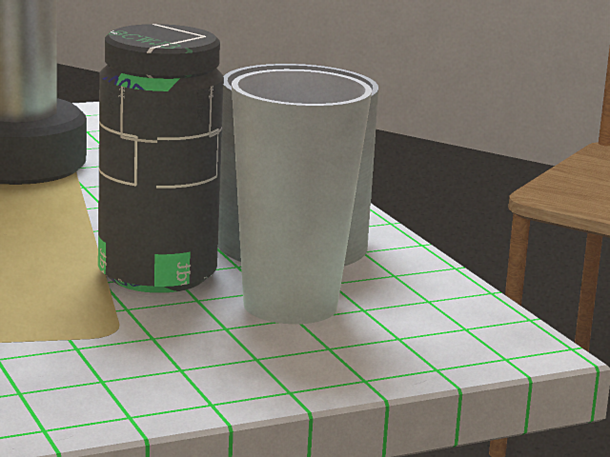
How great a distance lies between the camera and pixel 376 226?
3.059 ft

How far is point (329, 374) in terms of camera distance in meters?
0.737

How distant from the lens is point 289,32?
4.611 m

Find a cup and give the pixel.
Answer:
(296,188)

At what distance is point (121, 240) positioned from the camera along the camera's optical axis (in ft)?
2.648

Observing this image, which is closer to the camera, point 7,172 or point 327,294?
point 327,294

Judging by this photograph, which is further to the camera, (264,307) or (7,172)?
(7,172)

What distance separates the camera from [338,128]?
0.752 m

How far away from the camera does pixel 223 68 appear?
475.8 cm

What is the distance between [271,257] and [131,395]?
0.111 meters

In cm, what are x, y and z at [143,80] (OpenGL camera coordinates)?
(-7.8, 7.2, -77.9)

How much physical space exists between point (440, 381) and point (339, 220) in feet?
0.315

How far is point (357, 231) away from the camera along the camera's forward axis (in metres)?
0.870

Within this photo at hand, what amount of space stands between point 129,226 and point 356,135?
0.127 m

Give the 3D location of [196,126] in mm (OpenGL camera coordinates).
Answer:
(-53, 50, -789)

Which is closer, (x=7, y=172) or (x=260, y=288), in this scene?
(x=260, y=288)

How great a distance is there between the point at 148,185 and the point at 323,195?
91 mm

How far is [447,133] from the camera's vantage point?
14.573ft
